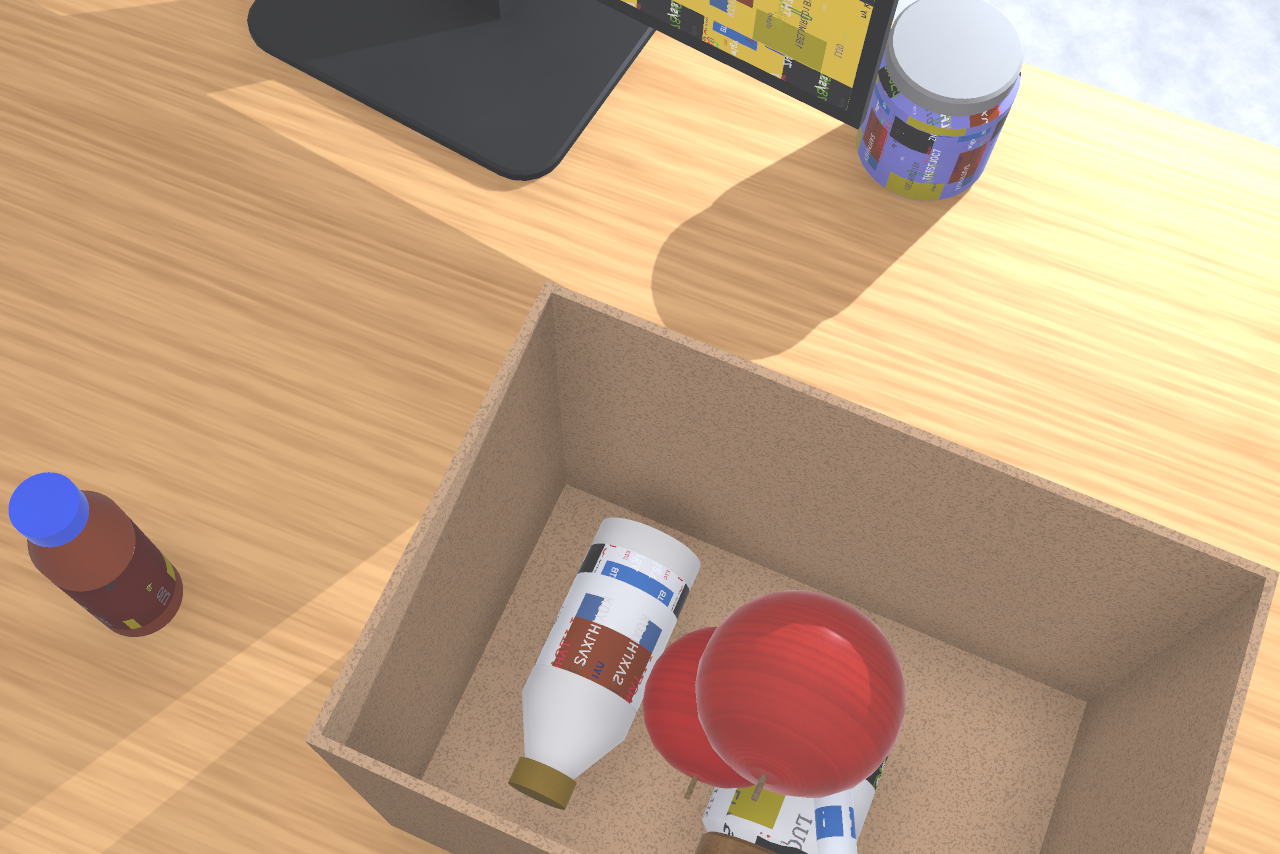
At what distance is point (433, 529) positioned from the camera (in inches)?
21.42

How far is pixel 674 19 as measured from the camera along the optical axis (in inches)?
30.47

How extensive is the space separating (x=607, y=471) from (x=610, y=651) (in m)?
0.10

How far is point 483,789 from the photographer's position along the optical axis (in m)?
0.71

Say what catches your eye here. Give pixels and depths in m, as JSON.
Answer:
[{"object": "bottle", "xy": [600, 655], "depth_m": 0.683}]

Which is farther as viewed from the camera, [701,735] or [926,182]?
[926,182]

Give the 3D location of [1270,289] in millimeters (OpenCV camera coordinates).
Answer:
(364, -79, 834)

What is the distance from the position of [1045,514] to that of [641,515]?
0.846ft

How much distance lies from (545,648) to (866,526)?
0.549ft

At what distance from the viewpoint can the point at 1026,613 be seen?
66.4cm

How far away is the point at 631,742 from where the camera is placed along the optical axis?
722 millimetres

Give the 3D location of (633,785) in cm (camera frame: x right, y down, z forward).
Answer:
(-0.3, 17.7, 71.4)

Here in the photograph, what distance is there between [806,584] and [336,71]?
41.5cm

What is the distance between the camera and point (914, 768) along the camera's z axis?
0.72 meters

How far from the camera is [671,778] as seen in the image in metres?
0.72

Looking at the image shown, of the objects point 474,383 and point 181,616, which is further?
point 474,383

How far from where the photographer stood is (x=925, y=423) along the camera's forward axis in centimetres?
79.7

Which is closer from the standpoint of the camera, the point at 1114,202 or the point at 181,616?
the point at 181,616
